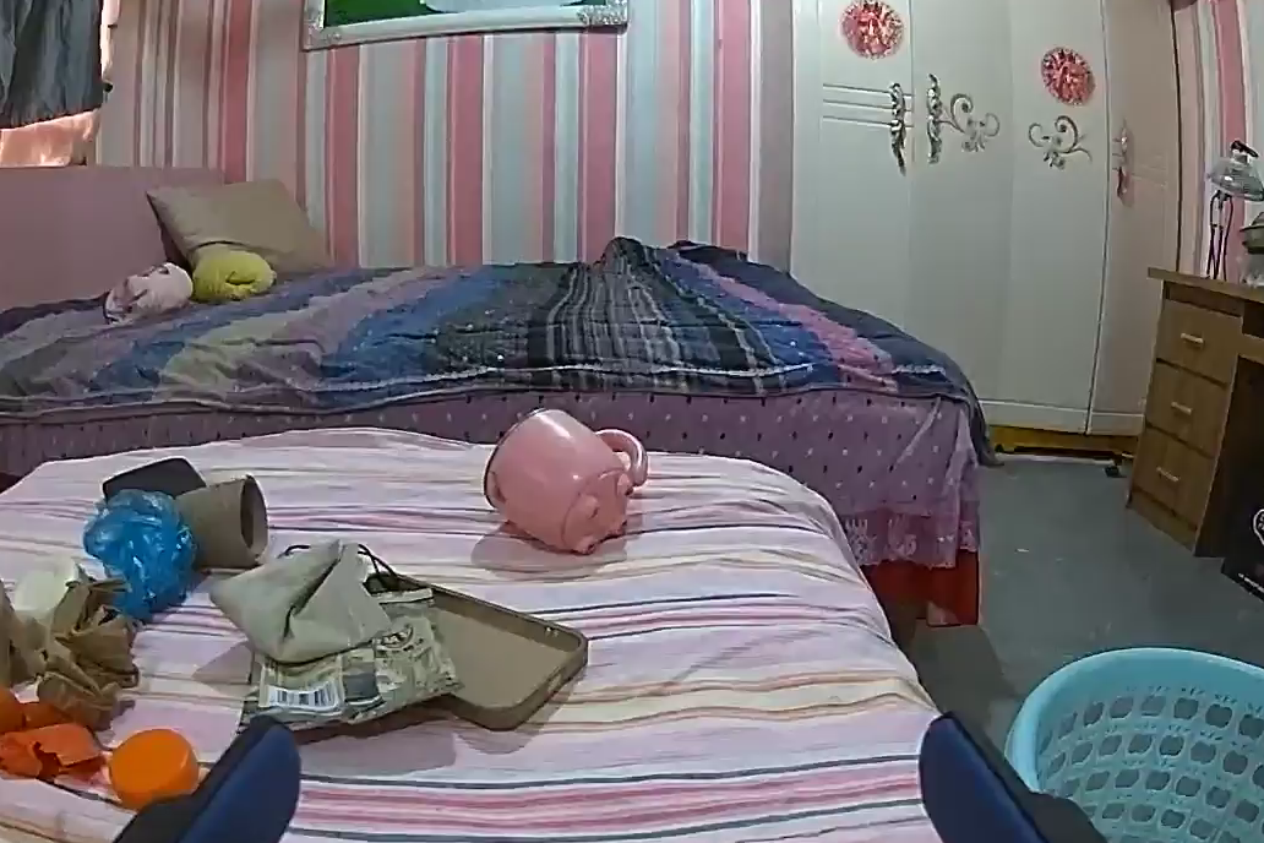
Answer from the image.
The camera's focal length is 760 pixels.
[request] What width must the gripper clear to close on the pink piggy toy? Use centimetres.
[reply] 8.9
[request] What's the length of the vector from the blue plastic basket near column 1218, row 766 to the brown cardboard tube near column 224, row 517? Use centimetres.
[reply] 61.0
